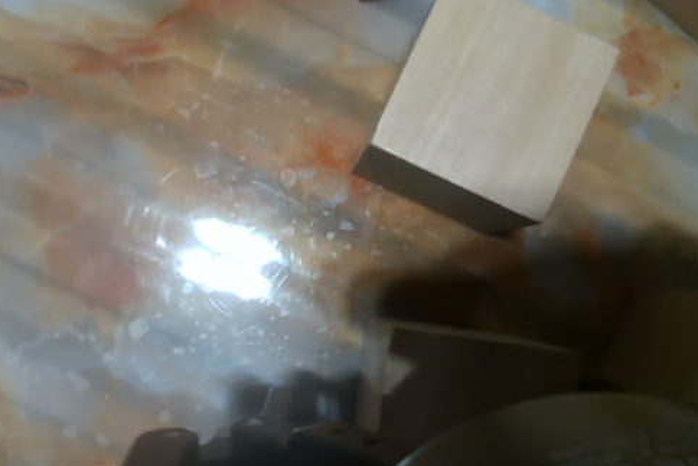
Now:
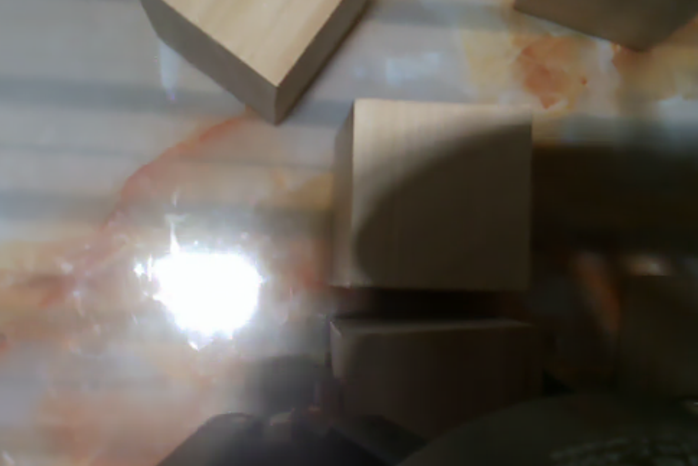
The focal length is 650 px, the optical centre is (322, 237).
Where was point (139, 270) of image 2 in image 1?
[175, 82]
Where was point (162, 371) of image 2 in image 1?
[156, 181]
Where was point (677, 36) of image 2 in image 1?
out of view
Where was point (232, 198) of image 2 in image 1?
[291, 51]
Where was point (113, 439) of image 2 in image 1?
[83, 223]
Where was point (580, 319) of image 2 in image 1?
[576, 310]
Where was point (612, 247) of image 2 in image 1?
[637, 255]
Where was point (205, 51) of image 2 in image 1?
out of view
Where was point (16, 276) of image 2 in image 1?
[61, 35]
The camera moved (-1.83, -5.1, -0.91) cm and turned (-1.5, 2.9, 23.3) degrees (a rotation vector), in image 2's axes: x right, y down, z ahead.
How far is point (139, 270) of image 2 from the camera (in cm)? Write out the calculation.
Same point in image 1: (175, 82)
Lens distortion: small
Corrected for the turn = (175, 82) rotated by (1.5, -2.9, -23.3) degrees = (86, 141)
Shift in y = 141 - 270 = -129 px
Pixels from centre = 141 - 237 = -96 px
Depth = (focal length * move down - pixels from centre * move ahead) / shift = (650 * (-5.1) - (-96) * (-0.91)) / (-129) = (-3315 - 87.36) / (-129) = -3402.36 / (-129) = 26.4 cm
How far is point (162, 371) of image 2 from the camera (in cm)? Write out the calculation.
Same point in image 1: (156, 181)
Lens distortion: small
Corrected for the turn = (156, 181) rotated by (1.5, -2.9, -23.3) degrees = (109, 241)
Shift in y = 241 - 371 = -130 px
Pixels from centre = 241 - 237 = 4 px
Depth = (focal length * move down - pixels from centre * move ahead) / shift = (650 * (-5.1) - 4 * (-0.91)) / (-130) = (-3315 - (-3.64)) / (-130) = -3311.36 / (-130) = 25.5 cm
